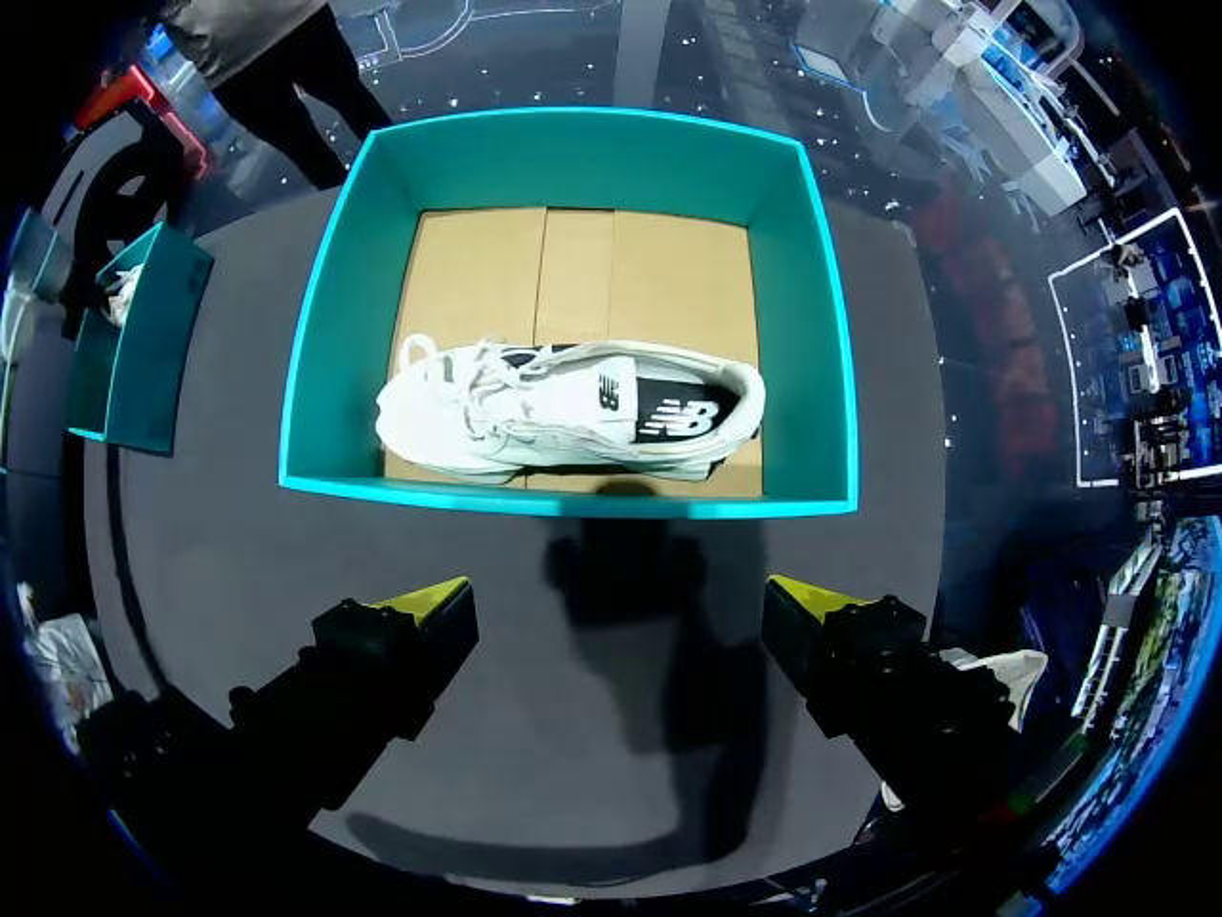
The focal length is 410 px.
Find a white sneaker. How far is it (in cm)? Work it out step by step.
Position in the image: (485, 411)
Opposite edges: (568, 464), (572, 346)
Span in pixels = sqrt((572 - 568)^2 + (464 - 346)^2) = 118 px
Physical span ≈ 7.5 cm
Distance = focal length * physical span / span in pixels = 410 * 7.5 / 118 = 26.1 cm
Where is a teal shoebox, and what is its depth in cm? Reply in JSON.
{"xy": [520, 157], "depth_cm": 28.6}
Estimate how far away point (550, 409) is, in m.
0.249
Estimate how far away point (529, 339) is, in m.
0.351
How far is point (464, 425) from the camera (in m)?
0.262
